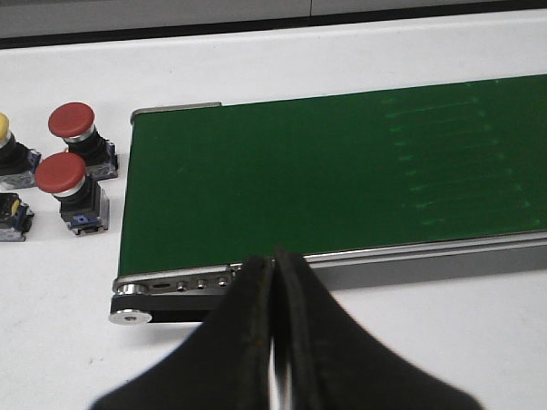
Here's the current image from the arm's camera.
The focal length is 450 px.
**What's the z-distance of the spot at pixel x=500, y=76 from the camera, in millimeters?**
492 mm

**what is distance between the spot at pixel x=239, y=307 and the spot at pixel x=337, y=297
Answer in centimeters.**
29.7 cm

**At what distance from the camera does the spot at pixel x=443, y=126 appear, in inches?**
14.5 in

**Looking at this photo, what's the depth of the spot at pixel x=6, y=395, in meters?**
0.337 m

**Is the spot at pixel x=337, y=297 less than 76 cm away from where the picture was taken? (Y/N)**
Y

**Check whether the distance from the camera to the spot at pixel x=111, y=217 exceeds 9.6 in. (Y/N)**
Y

